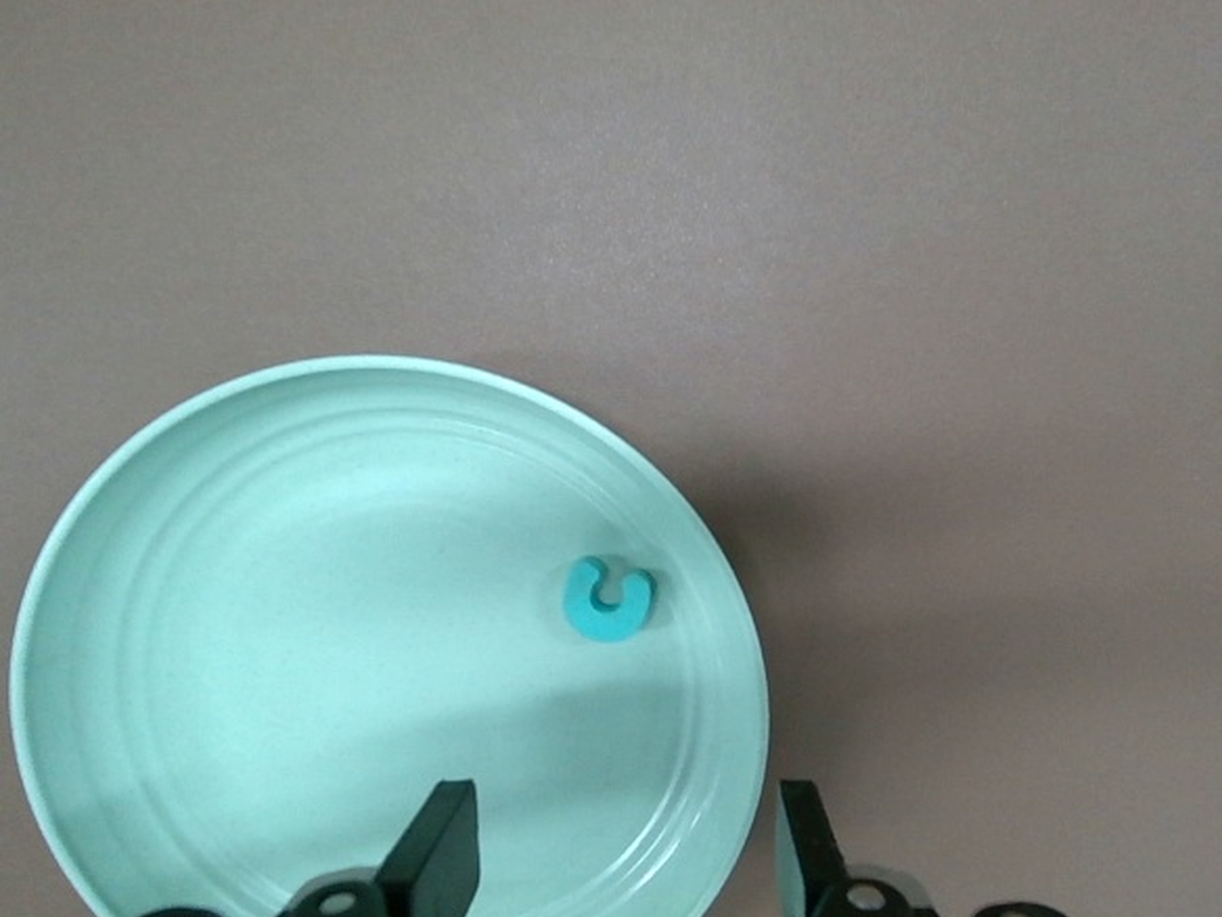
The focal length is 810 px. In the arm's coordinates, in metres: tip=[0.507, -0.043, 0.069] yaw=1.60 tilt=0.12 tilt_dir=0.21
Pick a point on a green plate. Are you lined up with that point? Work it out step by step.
Green plate: pixel (289, 618)
Spot straight below the gripper: (634, 676)
Error right in the image ≈ -0.096 m
Error up in the image ≈ 0.020 m
Image right, in the arm's axes = (cos(yaw), sin(yaw)) = (cos(1.60), sin(1.60)) = (-0.029, 1.000)
Image up, in the arm's axes = (-sin(yaw), cos(yaw)) = (-1.000, -0.029)
Move = error right * image right + error up * image up = -0.096 * (-0.029, 1.000) + 0.020 * (-1.000, -0.029) = (-0.017, -0.097) m
Target = tip + move = (0.507, -0.043) + (-0.017, -0.097) = (0.490, -0.140) m
Length of the move = sqrt((-0.017)^2 + (-0.097)^2) = 0.098 m
Lined up (within 0.02 m)? 0.098 >= 0.02, so no
